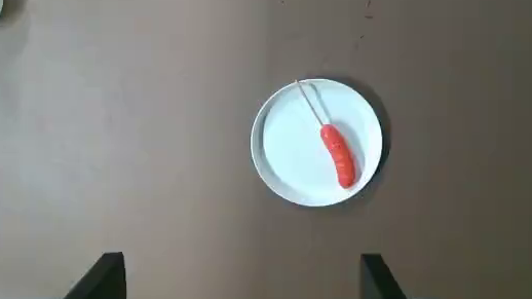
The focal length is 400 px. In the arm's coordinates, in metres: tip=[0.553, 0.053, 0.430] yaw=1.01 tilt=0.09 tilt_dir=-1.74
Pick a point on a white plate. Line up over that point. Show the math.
White plate: pixel (292, 159)
Going straight down, the gripper lands at: (286, 112)
Offset right in the image ≈ 0.008 m
Offset up in the image ≈ -0.069 m
Image right, in the arm's axes = (cos(yaw), sin(yaw)) = (cos(1.01), sin(1.01)) = (0.532, 0.847)
Image up, in the arm's axes = (-sin(yaw), cos(yaw)) = (-0.847, 0.532)
Move = offset right · image right + offset up · image up = 0.008 · (0.532, 0.847) + (-0.069) · (-0.847, 0.532) = (0.063, -0.030) m
New position = tip + move = (0.553, 0.053) + (0.063, -0.030) = (0.616, 0.023) m
Distance to move = √(0.063² + (-0.030)²) = 0.070 m
Already lined up (within 0.02 m)? 0.070 ≥ 0.02, so no
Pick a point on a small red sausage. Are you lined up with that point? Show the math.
Small red sausage: pixel (333, 139)
Going straight down, the gripper lands at: (286, 112)
Offset right in the image ≈ 0.065 m
Offset up in the image ≈ -0.034 m
Image right, in the arm's axes = (cos(yaw), sin(yaw)) = (cos(1.01), sin(1.01)) = (0.532, 0.847)
Image up, in the arm's axes = (-sin(yaw), cos(yaw)) = (-0.847, 0.532)
Move = offset right · image right + offset up · image up = 0.065 · (0.532, 0.847) + (-0.034) · (-0.847, 0.532) = (0.063, 0.037) m
New position = tip + move = (0.553, 0.053) + (0.063, 0.037) = (0.616, 0.090) m
Distance to move = √(0.063² + 0.037²) = 0.073 m
Lined up (within 0.02 m)? 0.073 ≥ 0.02, so no
